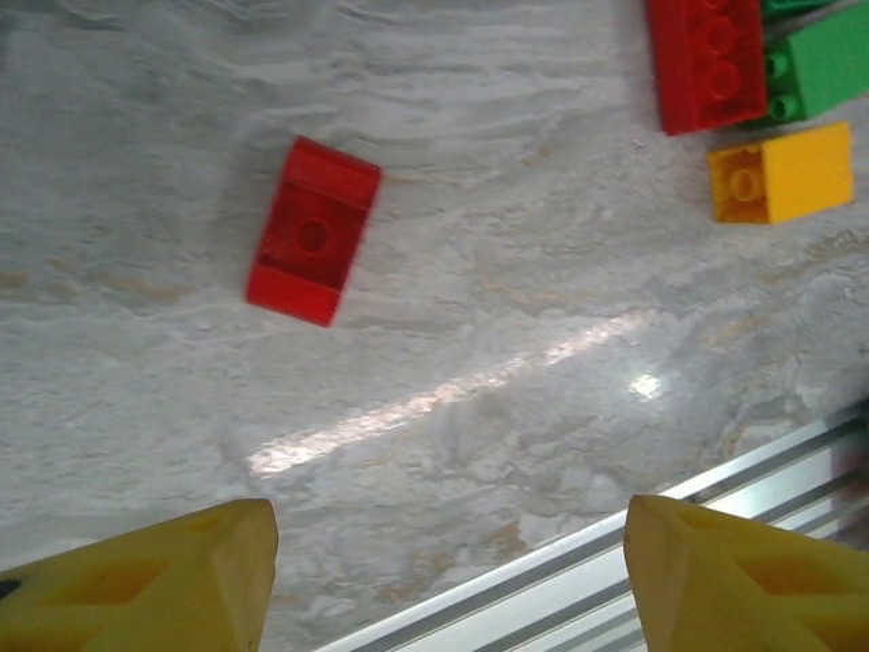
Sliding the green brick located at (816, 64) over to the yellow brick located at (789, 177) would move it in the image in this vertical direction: down.
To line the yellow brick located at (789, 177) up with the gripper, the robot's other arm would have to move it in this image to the left.
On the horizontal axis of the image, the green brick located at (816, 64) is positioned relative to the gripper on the right.
